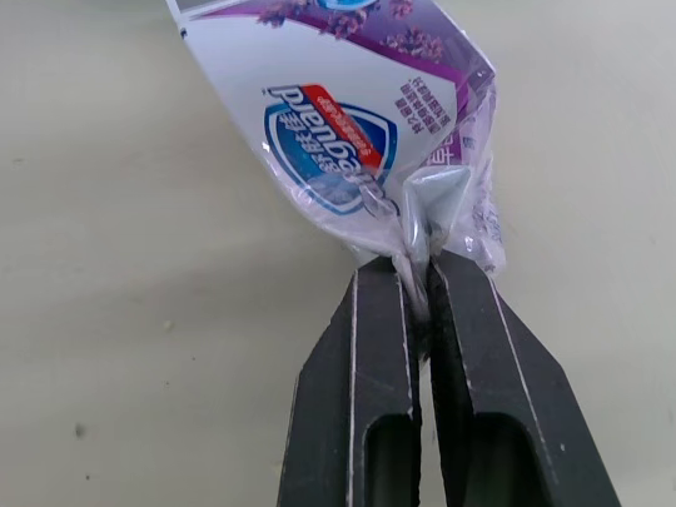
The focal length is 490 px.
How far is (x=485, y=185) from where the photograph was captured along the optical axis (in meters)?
0.11

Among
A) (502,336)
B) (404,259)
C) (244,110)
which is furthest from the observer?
(244,110)

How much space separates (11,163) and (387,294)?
0.14 m

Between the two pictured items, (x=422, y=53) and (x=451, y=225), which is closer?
(x=451, y=225)

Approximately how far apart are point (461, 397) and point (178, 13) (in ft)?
0.40

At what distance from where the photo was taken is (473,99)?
0.382ft

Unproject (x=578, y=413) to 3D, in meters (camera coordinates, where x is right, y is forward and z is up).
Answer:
(0.030, 0.059, -0.020)

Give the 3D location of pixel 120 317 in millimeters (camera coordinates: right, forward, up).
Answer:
(-57, 132, -17)

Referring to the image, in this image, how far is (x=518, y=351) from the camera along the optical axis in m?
0.07

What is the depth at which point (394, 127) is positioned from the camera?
0.11m

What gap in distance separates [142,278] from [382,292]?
0.278 feet

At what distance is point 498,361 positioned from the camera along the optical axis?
0.208ft

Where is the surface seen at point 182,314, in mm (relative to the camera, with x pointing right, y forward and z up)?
(-40, 130, -16)

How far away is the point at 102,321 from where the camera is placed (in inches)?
5.20

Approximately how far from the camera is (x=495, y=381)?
0.06 m

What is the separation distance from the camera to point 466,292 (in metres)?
0.07

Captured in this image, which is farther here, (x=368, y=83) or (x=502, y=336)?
(x=368, y=83)

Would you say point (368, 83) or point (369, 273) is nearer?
point (369, 273)

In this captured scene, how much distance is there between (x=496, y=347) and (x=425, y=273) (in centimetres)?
2.5

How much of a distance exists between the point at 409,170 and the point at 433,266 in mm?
30

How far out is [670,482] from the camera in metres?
0.10

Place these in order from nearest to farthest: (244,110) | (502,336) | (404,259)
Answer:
(502,336)
(404,259)
(244,110)
